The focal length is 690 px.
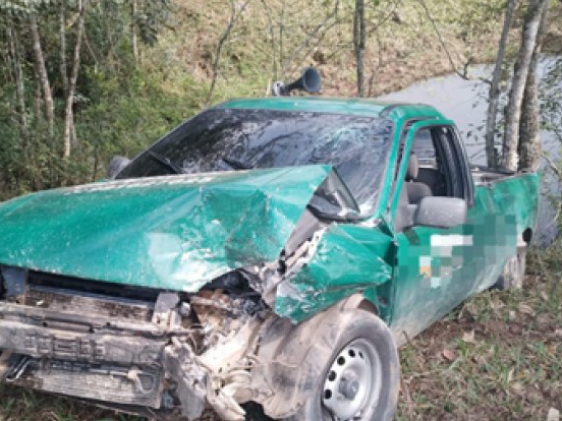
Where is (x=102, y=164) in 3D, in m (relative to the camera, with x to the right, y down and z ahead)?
(-2.50, -0.65, 9.64)

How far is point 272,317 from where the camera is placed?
2911mm

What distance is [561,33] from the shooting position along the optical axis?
1105cm

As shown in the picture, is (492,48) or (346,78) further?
(346,78)

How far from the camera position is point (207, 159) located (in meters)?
4.04

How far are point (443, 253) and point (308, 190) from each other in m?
1.37

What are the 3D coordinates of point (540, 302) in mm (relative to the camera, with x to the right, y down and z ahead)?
(2086, 742, 5582)

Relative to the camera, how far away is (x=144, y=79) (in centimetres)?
1431

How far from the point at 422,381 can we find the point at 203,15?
49.0ft

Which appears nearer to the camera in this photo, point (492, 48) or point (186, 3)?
point (492, 48)

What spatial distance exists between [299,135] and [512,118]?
138 inches

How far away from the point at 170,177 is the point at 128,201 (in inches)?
17.9

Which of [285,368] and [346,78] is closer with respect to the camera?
[285,368]

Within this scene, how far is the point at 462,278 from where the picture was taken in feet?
14.4

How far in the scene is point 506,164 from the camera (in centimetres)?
692

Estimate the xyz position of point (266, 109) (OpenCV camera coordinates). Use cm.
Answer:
(-9, -64, 435)

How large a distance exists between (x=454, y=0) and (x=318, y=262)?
16.6 metres

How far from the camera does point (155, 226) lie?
290 cm

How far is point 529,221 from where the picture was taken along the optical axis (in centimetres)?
579

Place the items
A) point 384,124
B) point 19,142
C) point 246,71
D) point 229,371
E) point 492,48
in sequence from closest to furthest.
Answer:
point 229,371 → point 384,124 → point 19,142 → point 492,48 → point 246,71

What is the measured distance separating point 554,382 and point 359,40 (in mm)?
5807

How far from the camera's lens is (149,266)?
2.71m

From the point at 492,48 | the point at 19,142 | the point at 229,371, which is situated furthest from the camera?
the point at 492,48
